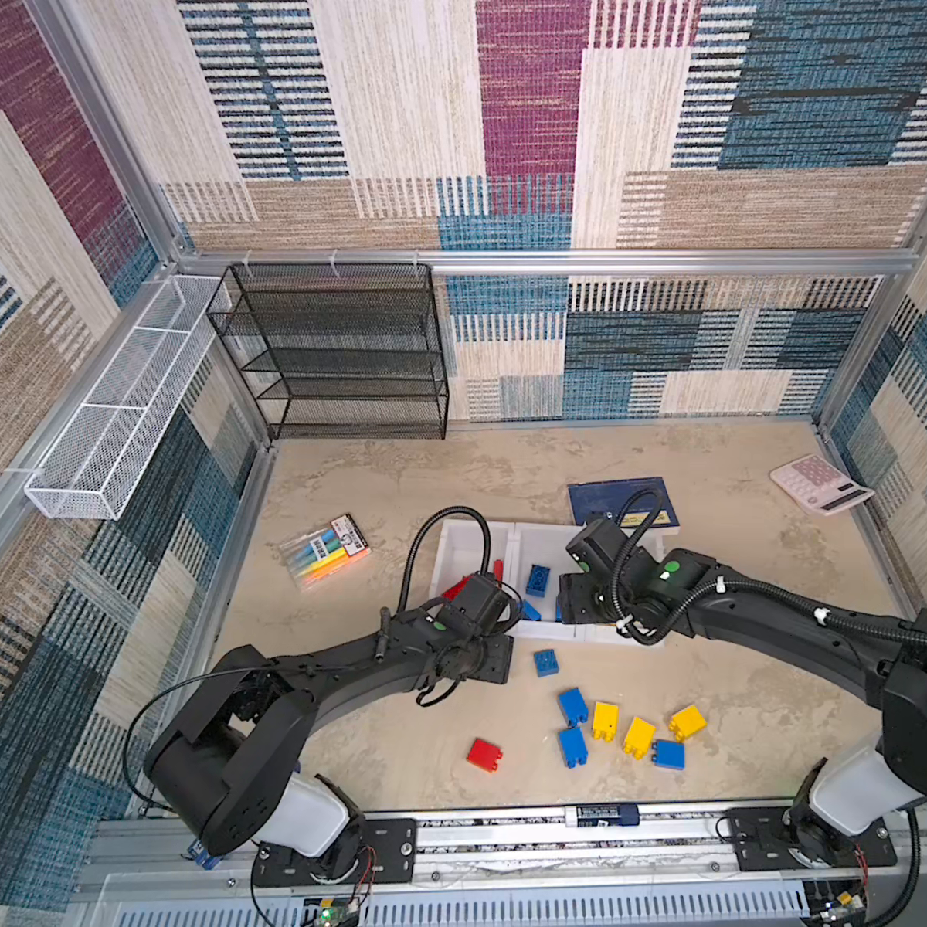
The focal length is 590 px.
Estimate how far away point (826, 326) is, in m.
1.10
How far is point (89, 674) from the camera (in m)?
0.77
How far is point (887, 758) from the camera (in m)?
0.48
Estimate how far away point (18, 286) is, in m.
0.66
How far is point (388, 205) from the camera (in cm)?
89.9
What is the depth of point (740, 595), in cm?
55.3
